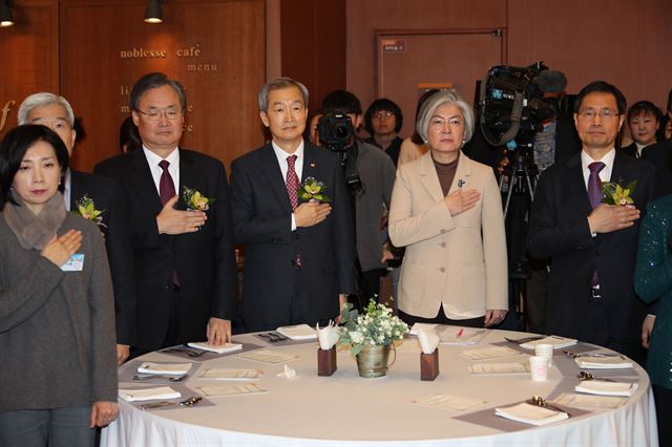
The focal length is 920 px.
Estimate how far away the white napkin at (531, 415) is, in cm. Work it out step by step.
Endpoints: (495, 409), (568, 418)
Physical span ≈ 19.8 cm
Span in the image = √((568 - 495)² + (418 - 409)²) = 74 px
Depth = focal length × physical span / span in the image = 920 × 19.8 / 74 = 246.2 cm
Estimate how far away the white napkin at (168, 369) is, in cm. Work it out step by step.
Endpoints: (137, 368), (190, 369)
Physical span ≈ 17.9 cm
Span in the image = √((190 - 137)² + (369 - 368)²) = 53 px
Depth = focal length × physical span / span in the image = 920 × 17.9 / 53 = 310.7 cm
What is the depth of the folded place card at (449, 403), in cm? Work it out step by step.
Endpoints: (412, 399), (483, 406)
Physical span ≈ 20.6 cm
Span in the image = √((483 - 412)² + (406 - 399)²) = 71 px
Depth = focal length × physical span / span in the image = 920 × 20.6 / 71 = 266.9 cm
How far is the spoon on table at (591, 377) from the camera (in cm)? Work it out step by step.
Endpoints: (578, 379), (613, 379)
Physical span ≈ 10.9 cm
Span in the image = 613 - 578 = 35 px
Depth = focal length × physical span / span in the image = 920 × 10.9 / 35 = 286.5 cm
